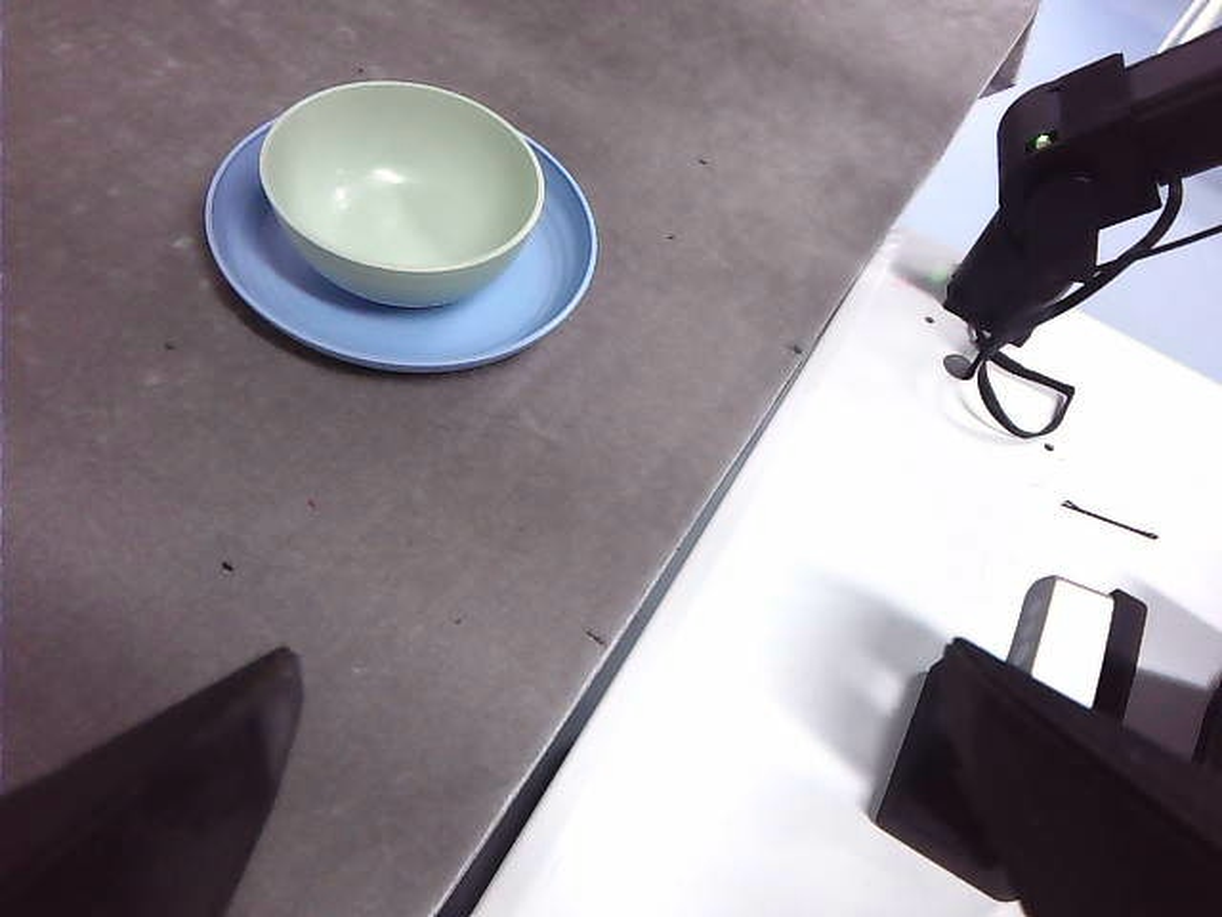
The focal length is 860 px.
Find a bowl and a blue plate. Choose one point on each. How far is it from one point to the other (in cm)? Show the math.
Bowl: at (401, 186), depth: about 48.7 cm
Blue plate: at (482, 329), depth: about 45.8 cm
Difference across the image: about 9.8 cm
Depth difference = 48.7 - 45.8 = 2.9 cm
Total distance = sqrt(difference across the image^2 + depth difference^2) = sqrt(9.8^2 + 2.9^2) = 10.2 cm
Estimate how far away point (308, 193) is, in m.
0.453
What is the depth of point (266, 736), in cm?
11.1
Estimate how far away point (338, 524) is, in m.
0.385
